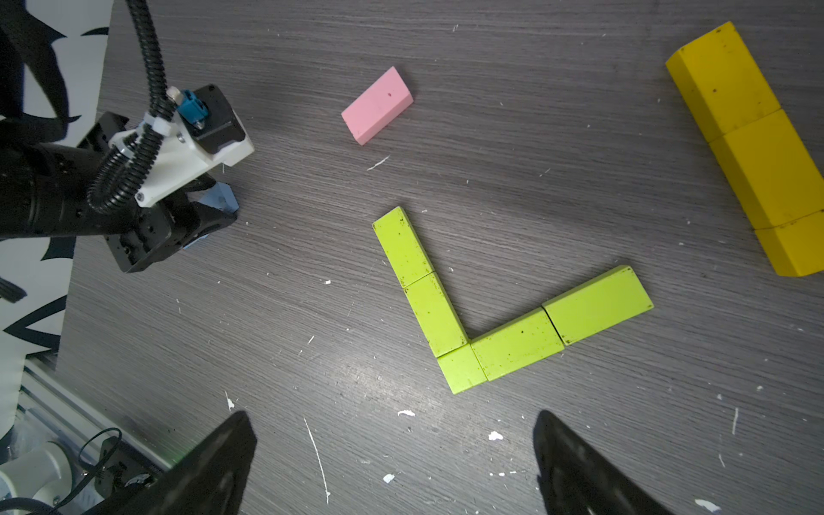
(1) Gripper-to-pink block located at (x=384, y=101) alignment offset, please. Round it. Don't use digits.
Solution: One inch to the left; four inches up
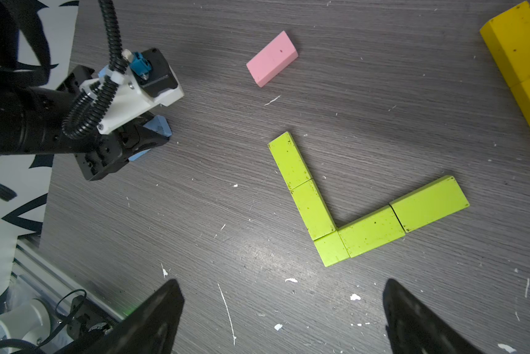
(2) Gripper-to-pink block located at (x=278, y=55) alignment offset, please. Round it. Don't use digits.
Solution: Zero inches to the left; four inches up
